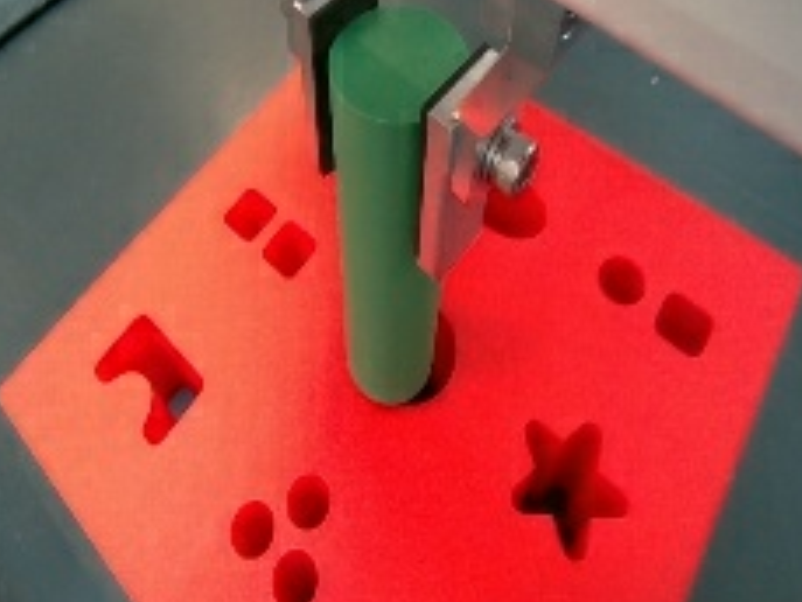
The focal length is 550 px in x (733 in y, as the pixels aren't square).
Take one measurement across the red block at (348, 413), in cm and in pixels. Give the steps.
Actual size ≈ 24.5 cm
Opposite edges: (70, 308), (705, 548)
Size in pixels = √((705 − 70)² + (548 − 308)²) = 679 px
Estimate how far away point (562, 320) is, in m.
0.21
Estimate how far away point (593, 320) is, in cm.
20.9
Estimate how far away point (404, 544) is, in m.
0.18
